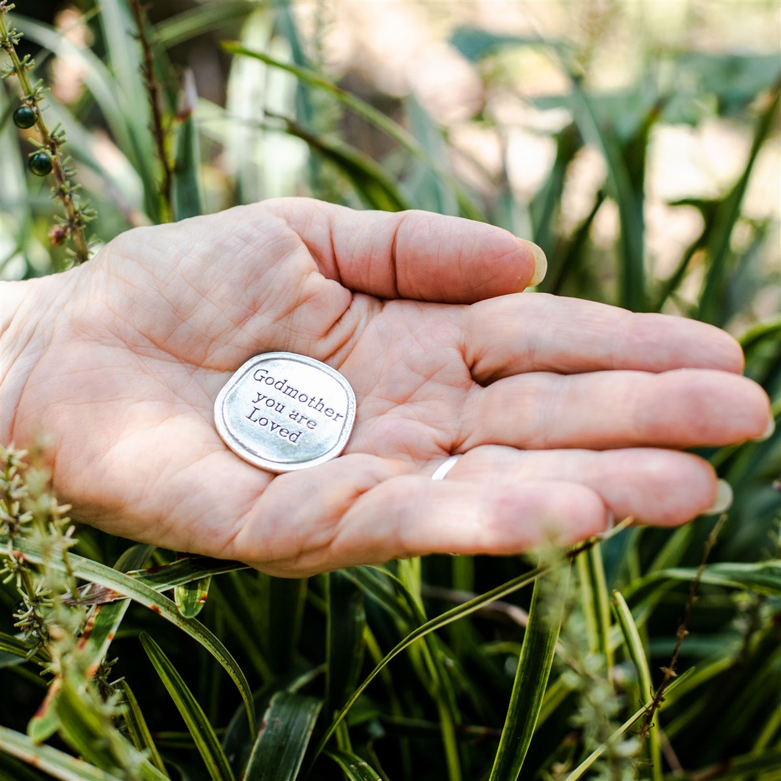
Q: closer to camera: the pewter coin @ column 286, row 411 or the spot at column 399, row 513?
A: It's the spot at column 399, row 513.
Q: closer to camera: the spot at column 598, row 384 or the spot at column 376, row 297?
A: It's the spot at column 598, row 384.
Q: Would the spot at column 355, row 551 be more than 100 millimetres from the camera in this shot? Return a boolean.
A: True
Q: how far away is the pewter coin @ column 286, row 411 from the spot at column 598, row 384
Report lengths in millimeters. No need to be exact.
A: Somewhere around 73 millimetres.
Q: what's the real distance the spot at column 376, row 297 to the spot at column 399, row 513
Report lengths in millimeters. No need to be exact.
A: I'd say 73 millimetres.
